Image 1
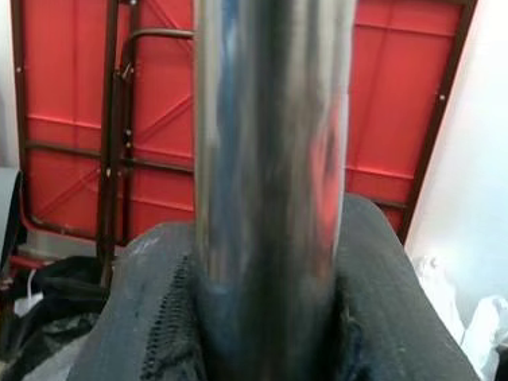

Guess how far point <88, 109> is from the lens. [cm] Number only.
112.5
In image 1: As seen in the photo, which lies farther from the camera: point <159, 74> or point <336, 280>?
point <159, 74>
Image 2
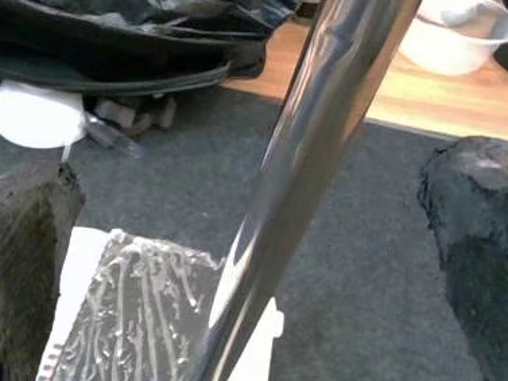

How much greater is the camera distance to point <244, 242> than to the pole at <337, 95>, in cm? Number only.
4.4
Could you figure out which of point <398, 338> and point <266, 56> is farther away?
point <266, 56>
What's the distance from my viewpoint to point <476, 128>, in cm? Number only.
66.9
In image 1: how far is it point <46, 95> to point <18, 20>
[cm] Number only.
16.4
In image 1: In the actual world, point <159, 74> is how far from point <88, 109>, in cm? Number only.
18.1
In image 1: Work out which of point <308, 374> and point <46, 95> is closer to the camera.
point <308, 374>
